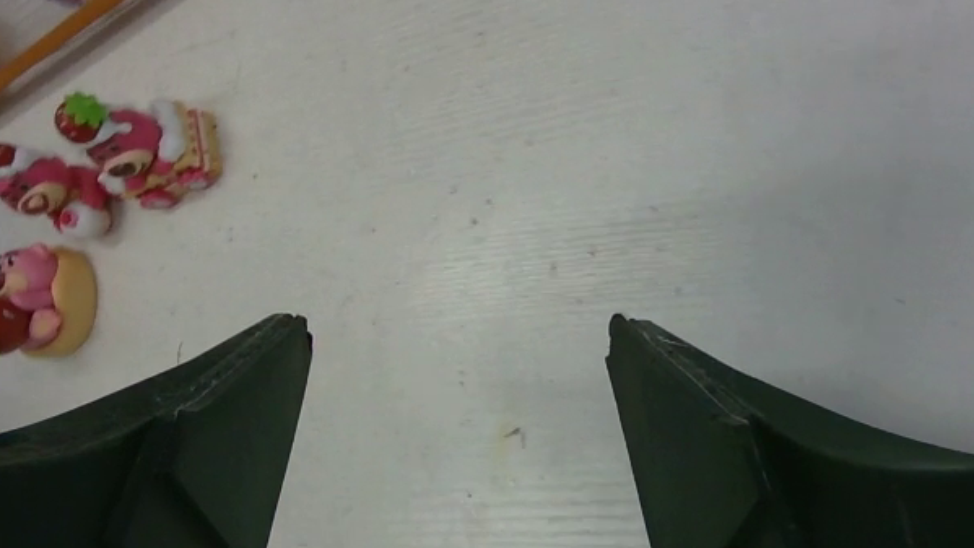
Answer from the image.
Along the approach direction, how far must the gripper still advance to reach the red-pink plastic figurine seen at column 31, row 181?
A) 136 millimeters
B) 44 millimeters
C) 65 millimeters
D) 94 millimeters
A) 136 millimeters
Would the strawberry seen at column 82, row 114 remain out ahead of the end effector after it moves 280 millimeters forward?
A) Yes
B) No
B) No
Is the strawberry seen at column 82, row 114 sitting left or right of the fingertips?
A) right
B) left
B) left
Which side of the fingers is the red-pink plastic figurine seen at column 31, row 181 on, and how far over?
A) 211 millimeters to the left
B) 211 millimeters to the right
A) 211 millimeters to the left
